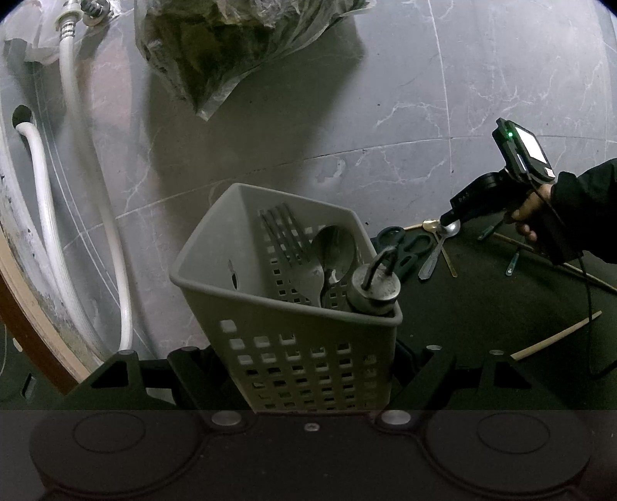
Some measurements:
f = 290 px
1. From the camera, how far is the spot at pixel x=541, y=273?
That's 0.29 metres.
2. From the camera, how far is the spot at pixel x=362, y=103?
That's 0.34 metres.
3. From the camera, how far is the spot at pixel x=68, y=244?
That's 0.33 metres.
